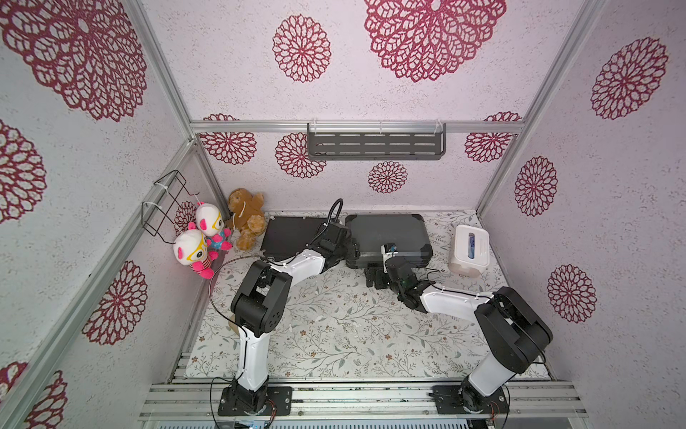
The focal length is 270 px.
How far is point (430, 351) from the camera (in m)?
0.85
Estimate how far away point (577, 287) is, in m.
0.77
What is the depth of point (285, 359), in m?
0.83
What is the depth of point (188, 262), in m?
0.86
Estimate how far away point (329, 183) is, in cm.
116.9
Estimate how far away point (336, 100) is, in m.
0.90
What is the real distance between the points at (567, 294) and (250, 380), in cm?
93.0
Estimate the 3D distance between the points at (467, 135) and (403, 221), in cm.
39.8
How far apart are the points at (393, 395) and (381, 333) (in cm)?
18.0
